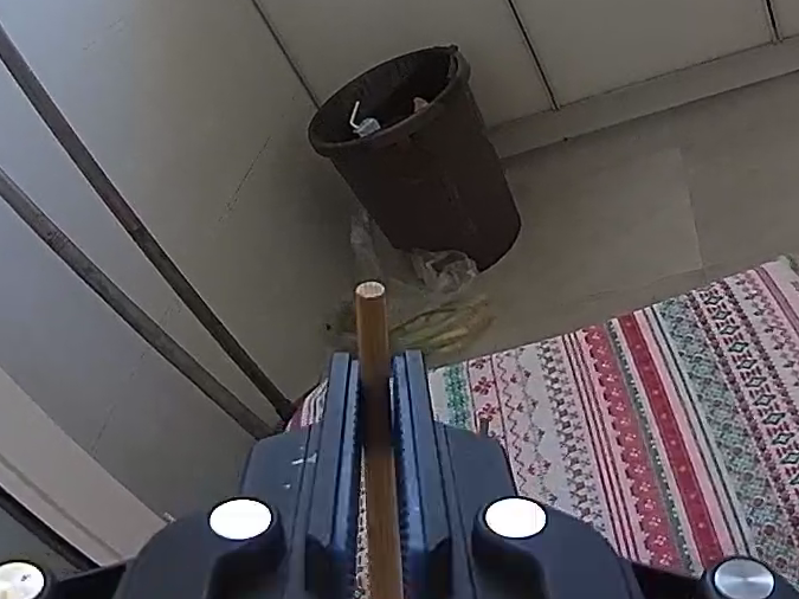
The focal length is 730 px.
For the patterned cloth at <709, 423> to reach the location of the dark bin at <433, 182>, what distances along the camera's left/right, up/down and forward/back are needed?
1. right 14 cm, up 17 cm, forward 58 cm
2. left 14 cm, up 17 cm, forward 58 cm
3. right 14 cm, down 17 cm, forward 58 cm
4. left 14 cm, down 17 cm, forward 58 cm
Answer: 2
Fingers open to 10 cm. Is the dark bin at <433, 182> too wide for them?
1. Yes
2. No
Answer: 1
